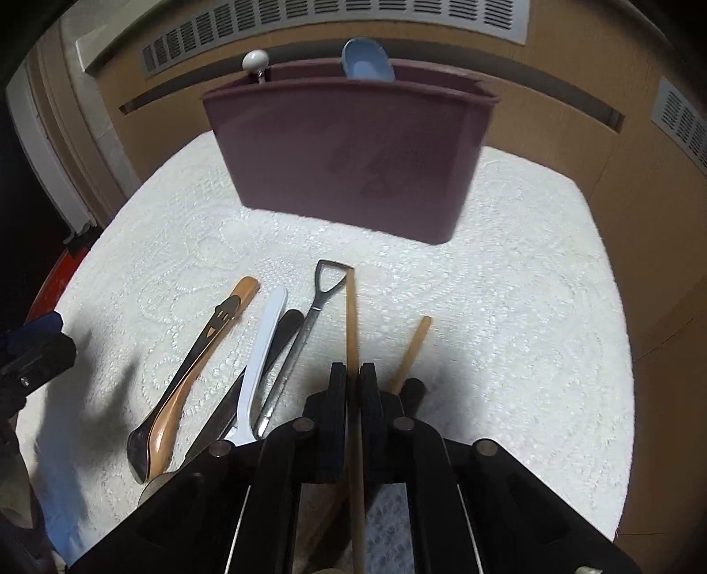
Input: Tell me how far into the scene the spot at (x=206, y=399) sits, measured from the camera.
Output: 12.7 centimetres
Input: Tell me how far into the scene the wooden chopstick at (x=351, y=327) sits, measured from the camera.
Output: 14.7 centimetres
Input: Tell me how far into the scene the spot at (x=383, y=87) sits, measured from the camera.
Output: 9.9 centimetres
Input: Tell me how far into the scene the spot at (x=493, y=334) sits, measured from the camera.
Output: 14.0 centimetres
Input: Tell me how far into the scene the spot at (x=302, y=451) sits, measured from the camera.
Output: 6.9 centimetres
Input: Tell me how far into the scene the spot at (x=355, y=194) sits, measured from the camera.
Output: 16.4 centimetres
